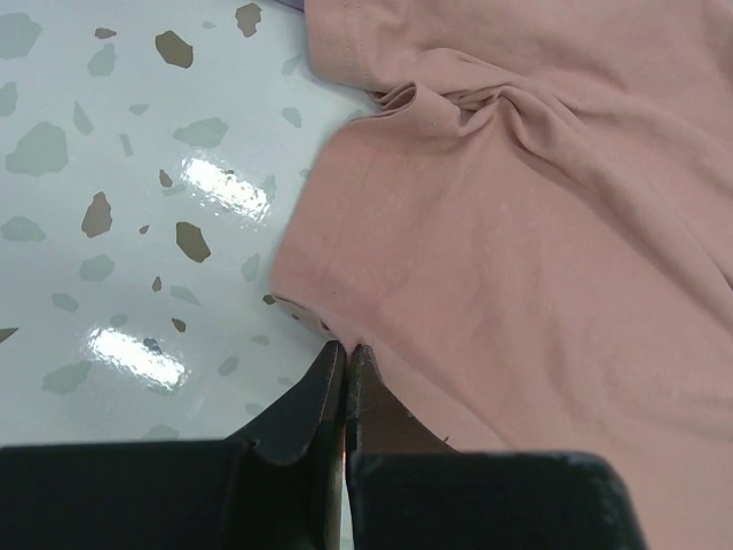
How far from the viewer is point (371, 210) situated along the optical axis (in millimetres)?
231

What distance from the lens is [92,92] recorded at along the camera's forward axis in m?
0.202

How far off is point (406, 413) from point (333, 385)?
0.85 inches

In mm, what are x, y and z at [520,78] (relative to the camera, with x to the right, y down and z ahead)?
(77, -105, 233)

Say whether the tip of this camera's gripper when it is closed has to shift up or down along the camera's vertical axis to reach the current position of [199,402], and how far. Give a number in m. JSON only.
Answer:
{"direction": "down", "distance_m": 0.035}

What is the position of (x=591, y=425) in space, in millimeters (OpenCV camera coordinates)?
(129, 87, 262)

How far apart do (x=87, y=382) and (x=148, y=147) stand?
0.112m

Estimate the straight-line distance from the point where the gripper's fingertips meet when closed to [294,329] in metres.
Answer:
0.082

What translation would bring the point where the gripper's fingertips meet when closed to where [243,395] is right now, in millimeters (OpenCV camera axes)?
(-56, 33, 70)

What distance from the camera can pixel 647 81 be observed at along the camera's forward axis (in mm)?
261

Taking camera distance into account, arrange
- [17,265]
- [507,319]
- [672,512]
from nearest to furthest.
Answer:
[17,265] → [507,319] → [672,512]

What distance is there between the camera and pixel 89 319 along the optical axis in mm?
202

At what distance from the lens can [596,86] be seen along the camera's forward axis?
25.1 centimetres

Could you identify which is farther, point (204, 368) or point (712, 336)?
point (712, 336)

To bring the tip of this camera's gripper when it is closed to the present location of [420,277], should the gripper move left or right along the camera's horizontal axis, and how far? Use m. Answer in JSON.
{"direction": "right", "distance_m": 0.033}

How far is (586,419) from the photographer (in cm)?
26.1

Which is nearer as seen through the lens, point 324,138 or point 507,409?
point 324,138

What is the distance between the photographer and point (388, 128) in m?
0.223

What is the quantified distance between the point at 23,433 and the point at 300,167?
175mm

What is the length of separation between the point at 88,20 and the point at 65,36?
0.49 inches

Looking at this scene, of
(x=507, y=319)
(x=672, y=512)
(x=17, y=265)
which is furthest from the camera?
(x=672, y=512)

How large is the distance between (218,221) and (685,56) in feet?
0.944

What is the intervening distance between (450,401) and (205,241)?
0.151 m

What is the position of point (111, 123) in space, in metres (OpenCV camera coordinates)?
(-0.121, -0.072, 0.204)

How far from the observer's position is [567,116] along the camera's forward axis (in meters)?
0.241

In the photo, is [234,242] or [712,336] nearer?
[234,242]

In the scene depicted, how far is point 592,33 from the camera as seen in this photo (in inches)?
9.53
